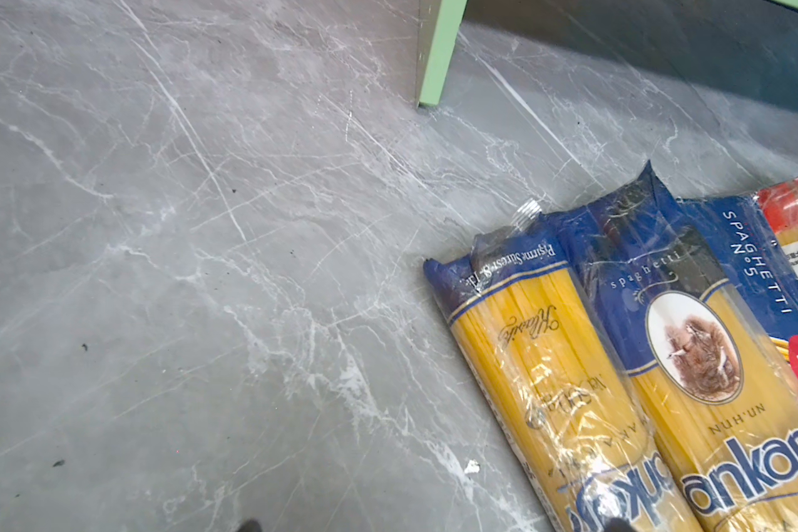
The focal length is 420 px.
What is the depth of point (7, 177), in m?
0.202
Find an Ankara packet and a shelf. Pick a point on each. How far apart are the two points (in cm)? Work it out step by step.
Ankara packet: at (552, 392), depth: about 19.3 cm
Shelf: at (445, 21), depth: about 22.4 cm
Difference across the image: about 18.5 cm
Depth difference = 22.4 - 19.3 = 3.1 cm
Total distance = sqrt(difference across the image^2 + depth difference^2) = sqrt(18.5^2 + 3.1^2) = 18.8 cm
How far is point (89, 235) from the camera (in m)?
0.201
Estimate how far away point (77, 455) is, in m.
0.168
